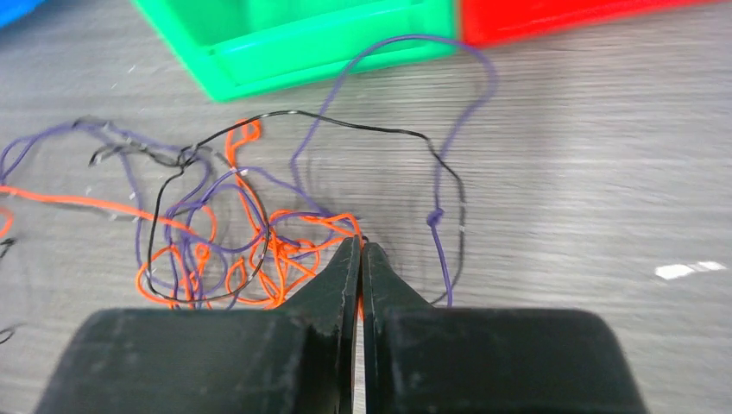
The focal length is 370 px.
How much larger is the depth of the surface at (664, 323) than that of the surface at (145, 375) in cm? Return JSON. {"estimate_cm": 14.9}
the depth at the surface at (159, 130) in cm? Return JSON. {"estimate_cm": 22.9}
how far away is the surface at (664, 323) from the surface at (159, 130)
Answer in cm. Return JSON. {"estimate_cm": 29.6}
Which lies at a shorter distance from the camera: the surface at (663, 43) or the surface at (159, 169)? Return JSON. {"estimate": "surface at (663, 43)"}
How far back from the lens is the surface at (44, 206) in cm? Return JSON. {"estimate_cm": 25.4}
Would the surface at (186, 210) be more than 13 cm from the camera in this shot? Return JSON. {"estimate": true}
